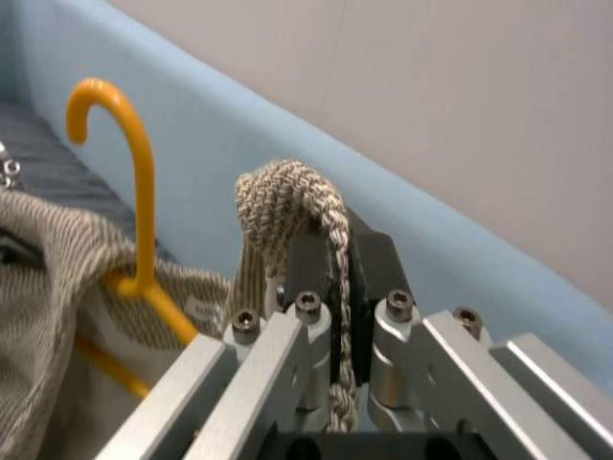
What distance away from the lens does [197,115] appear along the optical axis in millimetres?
767

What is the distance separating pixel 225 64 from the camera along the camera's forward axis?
863mm

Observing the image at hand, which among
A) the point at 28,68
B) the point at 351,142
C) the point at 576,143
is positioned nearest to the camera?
the point at 576,143

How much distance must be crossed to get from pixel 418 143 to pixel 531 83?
0.20 meters

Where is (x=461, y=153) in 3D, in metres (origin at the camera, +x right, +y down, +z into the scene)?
(0.309, -0.111, 0.606)

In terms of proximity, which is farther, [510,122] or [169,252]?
[169,252]

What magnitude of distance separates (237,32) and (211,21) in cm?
9.8

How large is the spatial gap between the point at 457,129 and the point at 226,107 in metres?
0.50

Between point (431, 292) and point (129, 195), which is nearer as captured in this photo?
point (431, 292)

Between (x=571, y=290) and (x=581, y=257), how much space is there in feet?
0.27

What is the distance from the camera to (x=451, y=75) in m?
0.59

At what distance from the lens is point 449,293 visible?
1.728ft

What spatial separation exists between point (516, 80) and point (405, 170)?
22.4 cm

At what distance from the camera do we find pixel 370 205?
23.02 inches

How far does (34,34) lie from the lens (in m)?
1.09

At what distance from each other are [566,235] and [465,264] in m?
0.20

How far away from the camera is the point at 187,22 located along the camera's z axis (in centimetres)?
90.4

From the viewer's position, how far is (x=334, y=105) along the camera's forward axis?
2.373ft

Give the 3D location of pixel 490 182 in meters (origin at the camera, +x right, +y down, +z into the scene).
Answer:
(0.357, -0.067, 0.589)

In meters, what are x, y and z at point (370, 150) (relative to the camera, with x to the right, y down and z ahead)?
(0.150, -0.133, 0.700)

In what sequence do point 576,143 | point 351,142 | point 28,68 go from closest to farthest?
point 576,143 → point 351,142 → point 28,68

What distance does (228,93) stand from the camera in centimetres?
74.5

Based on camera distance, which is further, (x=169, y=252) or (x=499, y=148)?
(x=169, y=252)
